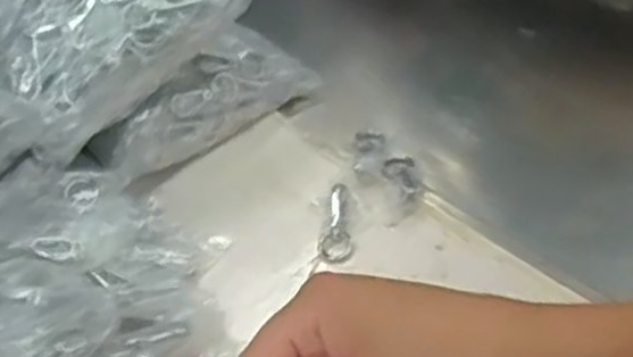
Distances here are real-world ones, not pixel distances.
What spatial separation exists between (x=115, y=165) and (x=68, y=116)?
0.05 metres

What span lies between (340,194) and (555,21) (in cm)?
38.6

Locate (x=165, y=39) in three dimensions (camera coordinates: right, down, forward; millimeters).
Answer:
(-99, -91, 557)

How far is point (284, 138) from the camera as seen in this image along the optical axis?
0.66 meters

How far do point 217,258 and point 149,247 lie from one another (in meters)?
0.05

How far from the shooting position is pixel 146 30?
1.811 feet

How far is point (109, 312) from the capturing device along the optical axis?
495mm

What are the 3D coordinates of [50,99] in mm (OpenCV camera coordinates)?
(-172, -50, 549)

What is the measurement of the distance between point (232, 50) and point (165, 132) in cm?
9.0

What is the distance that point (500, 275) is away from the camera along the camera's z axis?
1.781 feet

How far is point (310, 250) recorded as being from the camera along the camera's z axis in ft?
1.86

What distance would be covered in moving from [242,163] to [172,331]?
0.18 meters

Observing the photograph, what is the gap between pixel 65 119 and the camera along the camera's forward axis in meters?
0.54

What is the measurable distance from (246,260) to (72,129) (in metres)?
0.14

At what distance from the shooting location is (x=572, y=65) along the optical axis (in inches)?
34.43

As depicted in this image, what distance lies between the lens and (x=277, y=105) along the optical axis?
0.65 m

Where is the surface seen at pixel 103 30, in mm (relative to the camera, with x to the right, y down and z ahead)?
(-137, -95, 550)

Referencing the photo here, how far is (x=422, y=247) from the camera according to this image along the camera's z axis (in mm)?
564
